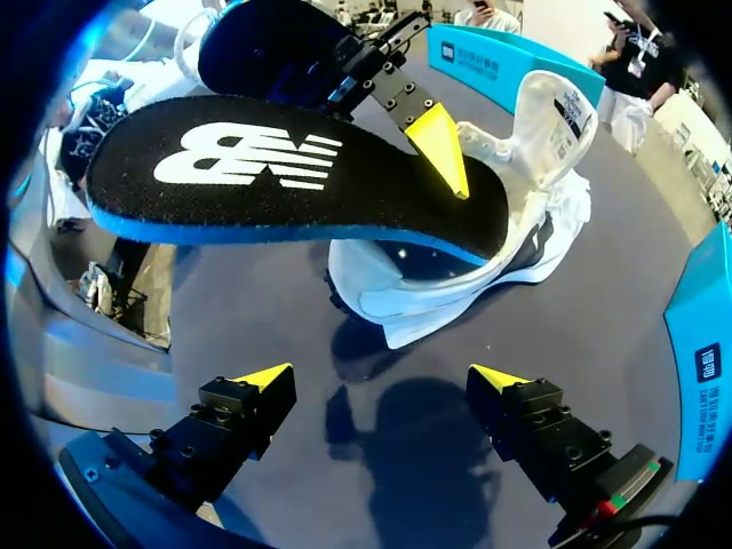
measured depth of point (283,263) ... 24.5 cm
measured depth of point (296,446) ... 17.0 cm
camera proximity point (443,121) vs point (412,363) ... point (443,121)
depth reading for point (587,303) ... 18.4 cm
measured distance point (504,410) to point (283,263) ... 24.1 cm
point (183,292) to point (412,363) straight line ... 31.3 cm
